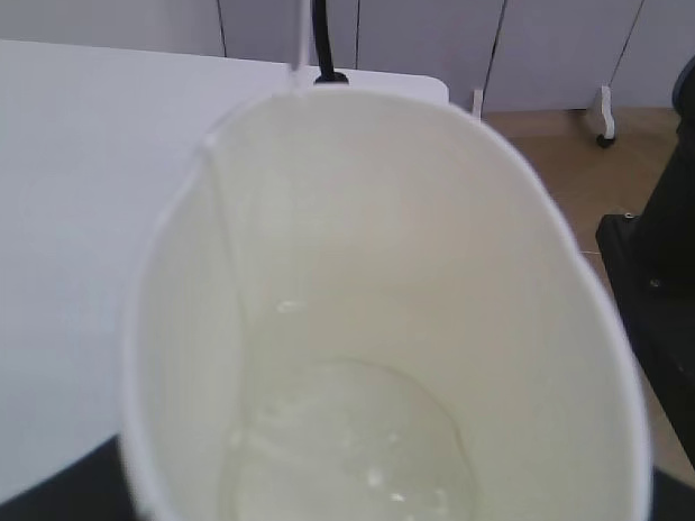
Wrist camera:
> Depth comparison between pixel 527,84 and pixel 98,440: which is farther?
pixel 527,84
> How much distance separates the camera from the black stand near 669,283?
roughly 42.3 centimetres
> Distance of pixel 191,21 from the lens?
roughly 129.9 centimetres
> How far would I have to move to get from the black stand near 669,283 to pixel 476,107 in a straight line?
roughly 160.9 centimetres
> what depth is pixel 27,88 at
roughly 60.7 centimetres
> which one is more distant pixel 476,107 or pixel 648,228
pixel 476,107
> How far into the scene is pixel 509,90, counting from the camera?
roughly 193.9 centimetres
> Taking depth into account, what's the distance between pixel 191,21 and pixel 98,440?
roughly 119.5 centimetres
